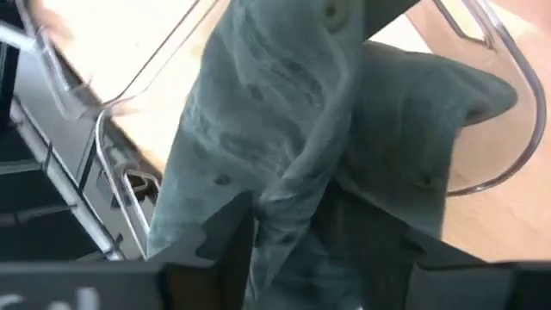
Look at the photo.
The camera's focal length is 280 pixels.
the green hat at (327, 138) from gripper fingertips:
0.03 m.
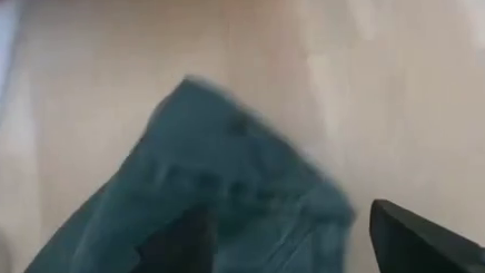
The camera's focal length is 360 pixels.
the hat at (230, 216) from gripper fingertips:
0.09 m.
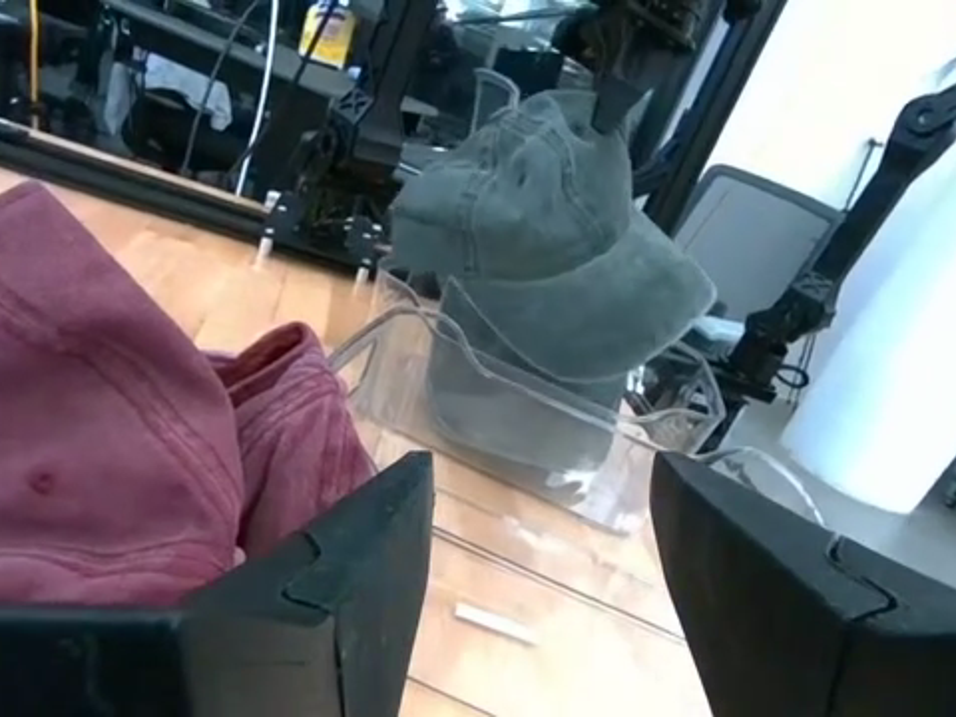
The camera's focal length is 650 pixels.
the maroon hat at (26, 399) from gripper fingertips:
0.17 m.
